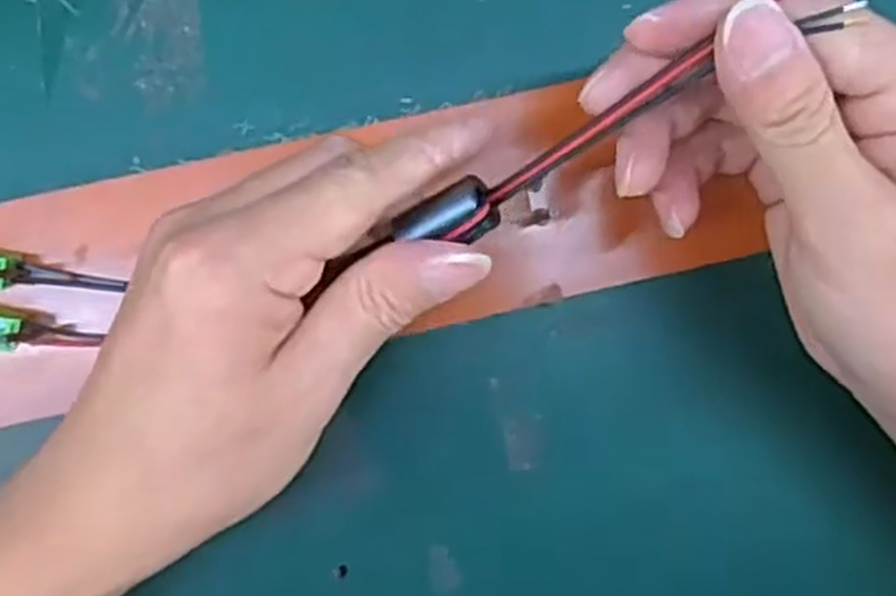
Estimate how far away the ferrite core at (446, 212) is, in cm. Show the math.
Opposite edges: (388, 227), (491, 222)
Real size ≈ 3.0 cm
Size in pixels = √((491 - 388)² + (227 - 222)²) = 103 px
Focal length ≈ 980 px
Distance = focal length · real size / size in pixels = 980 · 3.0 / 103 = 28.5 cm
